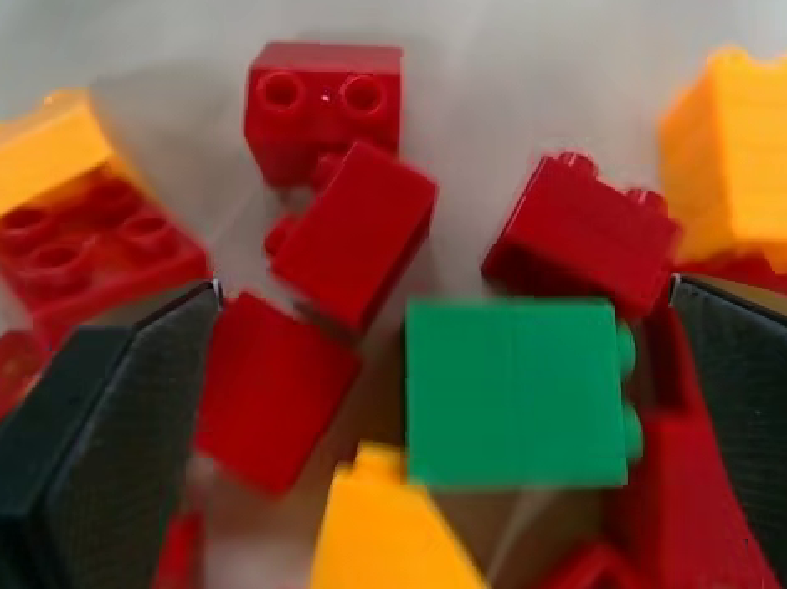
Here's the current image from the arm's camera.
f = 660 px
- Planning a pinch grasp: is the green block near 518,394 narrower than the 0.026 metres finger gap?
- nope
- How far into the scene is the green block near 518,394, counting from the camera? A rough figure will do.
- about 0.11 metres
